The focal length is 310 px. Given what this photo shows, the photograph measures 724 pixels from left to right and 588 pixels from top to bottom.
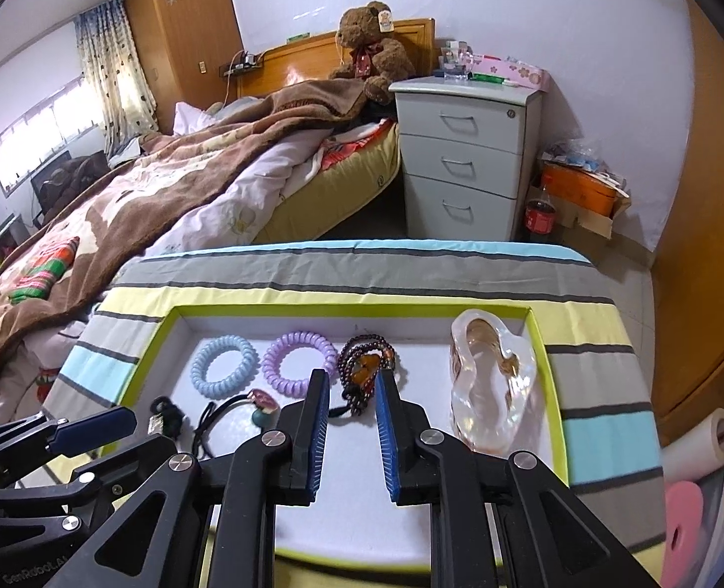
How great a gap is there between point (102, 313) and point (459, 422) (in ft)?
1.36

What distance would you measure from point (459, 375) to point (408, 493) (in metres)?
0.10

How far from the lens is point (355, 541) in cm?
12.2

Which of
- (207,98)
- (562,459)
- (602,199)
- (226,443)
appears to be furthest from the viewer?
(207,98)

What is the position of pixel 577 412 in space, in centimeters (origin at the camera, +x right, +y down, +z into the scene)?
(14.3, 7.6, 15.3)

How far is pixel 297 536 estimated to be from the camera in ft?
0.41

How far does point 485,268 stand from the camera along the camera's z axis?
0.26 metres

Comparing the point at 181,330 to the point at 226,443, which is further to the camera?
the point at 181,330

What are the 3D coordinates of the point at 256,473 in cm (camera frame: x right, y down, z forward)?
(-2.5, 4.3, 6.1)

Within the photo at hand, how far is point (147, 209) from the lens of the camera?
0.58m

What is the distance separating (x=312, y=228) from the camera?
31.04 inches

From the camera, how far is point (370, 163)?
85.9cm

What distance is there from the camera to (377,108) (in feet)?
2.95

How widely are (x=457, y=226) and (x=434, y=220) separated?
0.08m

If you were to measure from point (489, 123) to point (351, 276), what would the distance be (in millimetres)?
687

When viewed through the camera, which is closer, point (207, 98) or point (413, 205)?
point (413, 205)

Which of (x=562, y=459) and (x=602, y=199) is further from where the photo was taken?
(x=602, y=199)

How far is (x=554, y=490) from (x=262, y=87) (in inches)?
84.78

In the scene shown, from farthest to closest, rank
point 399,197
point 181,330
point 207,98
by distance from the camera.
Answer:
point 207,98
point 399,197
point 181,330

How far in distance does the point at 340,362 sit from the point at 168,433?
0.13 metres

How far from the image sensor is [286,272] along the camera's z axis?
0.29 m

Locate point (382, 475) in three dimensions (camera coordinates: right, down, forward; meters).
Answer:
(0.012, 0.101, 0.149)

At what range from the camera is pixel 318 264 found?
0.948ft
